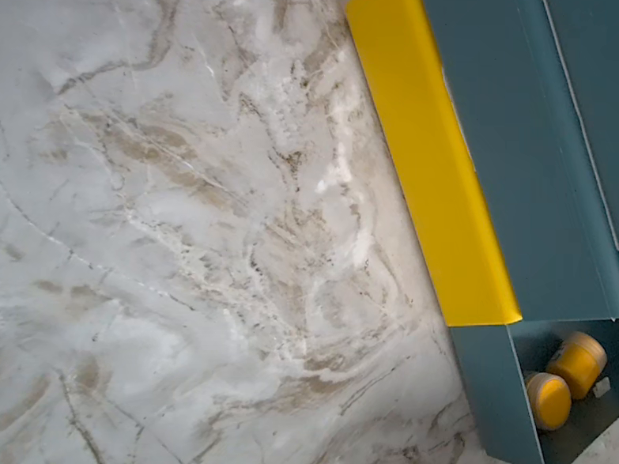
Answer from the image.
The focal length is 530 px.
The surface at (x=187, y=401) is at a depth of 28.8 cm.
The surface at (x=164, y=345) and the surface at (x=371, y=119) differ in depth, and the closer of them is the surface at (x=164, y=345).
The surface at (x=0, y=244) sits 27.8 cm from the camera.
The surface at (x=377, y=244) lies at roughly 33.4 cm from the camera.
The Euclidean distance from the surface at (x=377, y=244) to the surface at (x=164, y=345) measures 12.5 cm.
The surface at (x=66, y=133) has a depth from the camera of 29.2 cm.
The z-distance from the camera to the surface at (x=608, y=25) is 17.8 cm.
